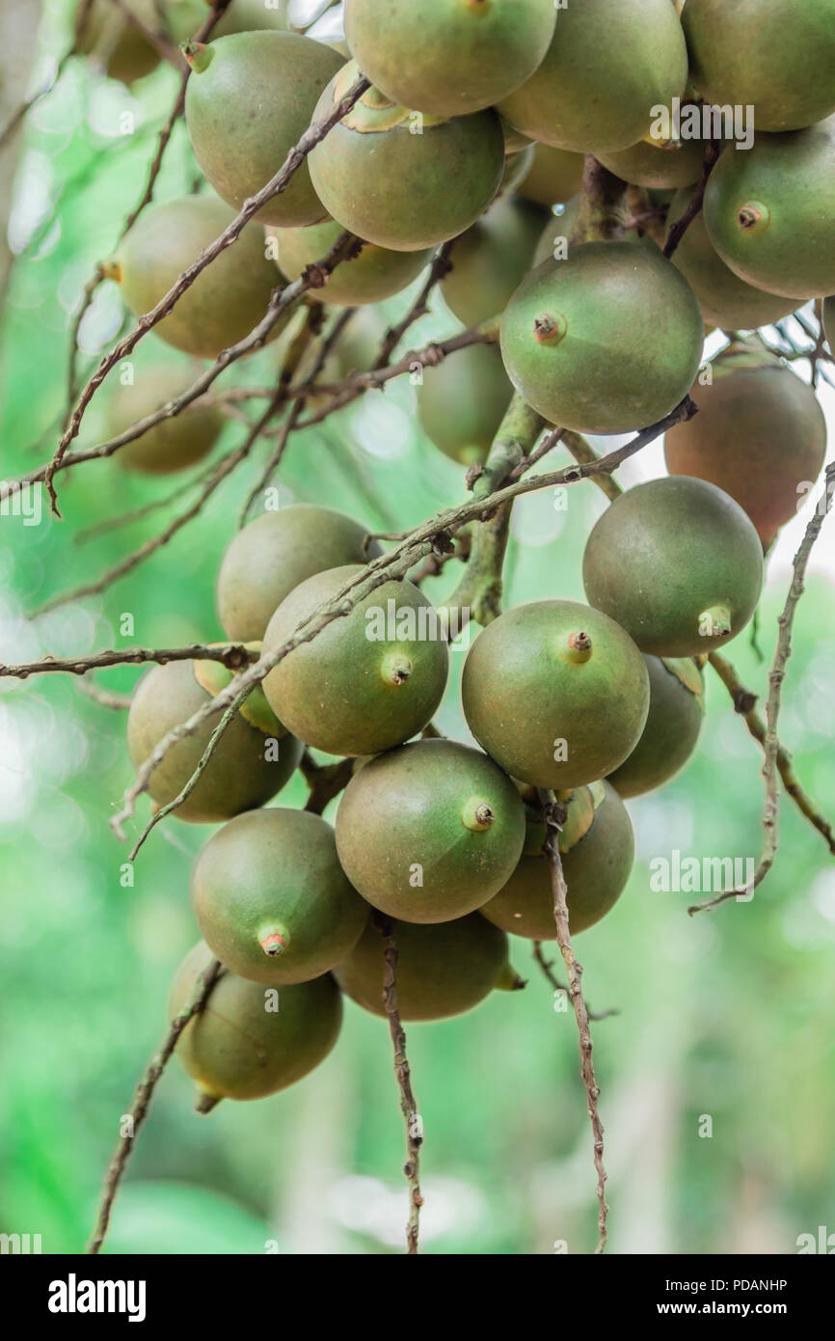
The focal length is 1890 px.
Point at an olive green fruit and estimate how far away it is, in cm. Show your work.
Pixel: (602, 338)
Opposite edges: (505, 367), (694, 306)
Size in the image = √((694 - 505)² + (367 - 306)²) = 199 px
Real size ≈ 4.4 cm
Distance = focal length · real size / size in the image = 1890 · 4.4 / 199 = 41.8 cm
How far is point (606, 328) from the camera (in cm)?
41.2
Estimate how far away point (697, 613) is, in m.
0.439
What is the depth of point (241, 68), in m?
0.435
